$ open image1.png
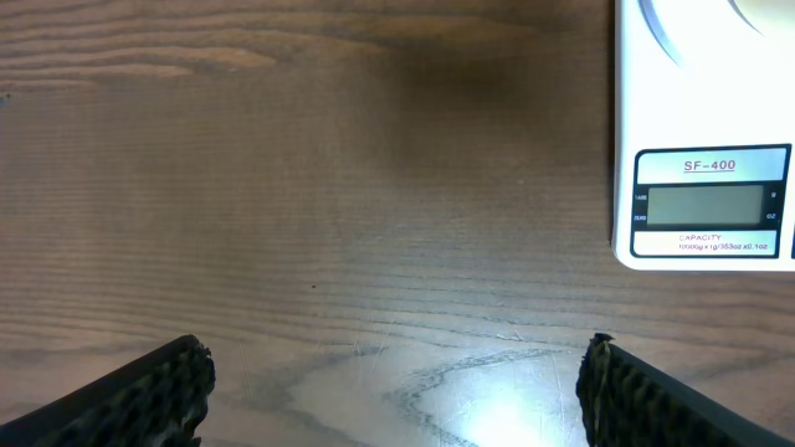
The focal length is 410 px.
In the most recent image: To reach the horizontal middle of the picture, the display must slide left.
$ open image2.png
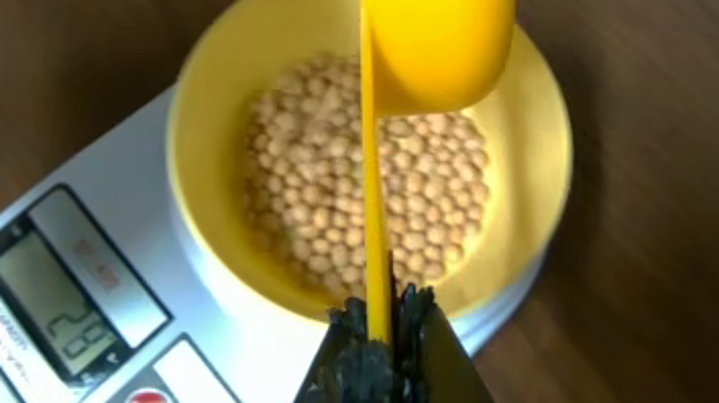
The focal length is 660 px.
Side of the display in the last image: left.
